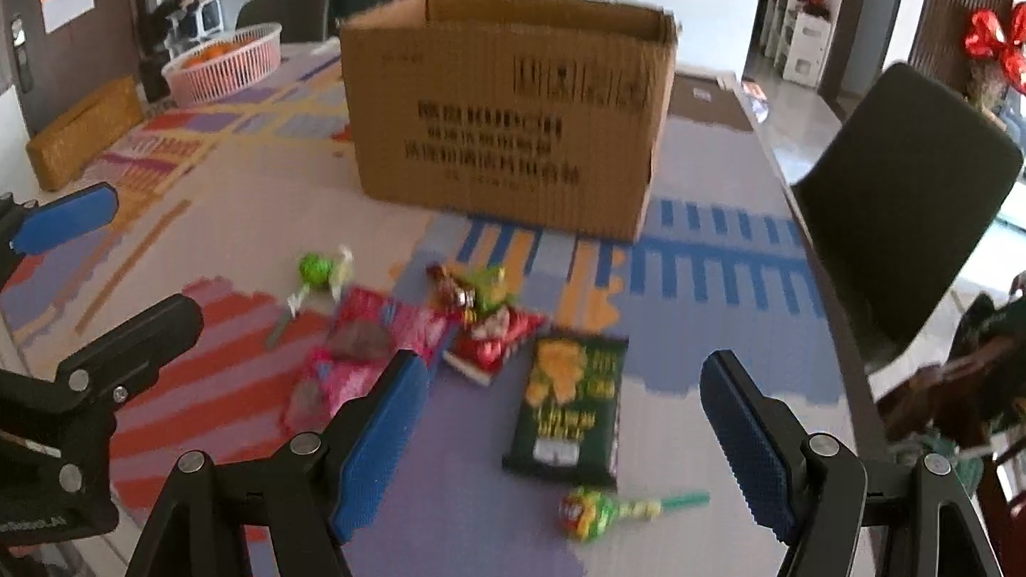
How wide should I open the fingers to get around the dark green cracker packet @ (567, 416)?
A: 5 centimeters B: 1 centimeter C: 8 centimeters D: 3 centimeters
A
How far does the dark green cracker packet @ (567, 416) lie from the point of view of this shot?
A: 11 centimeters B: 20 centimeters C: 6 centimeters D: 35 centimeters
B
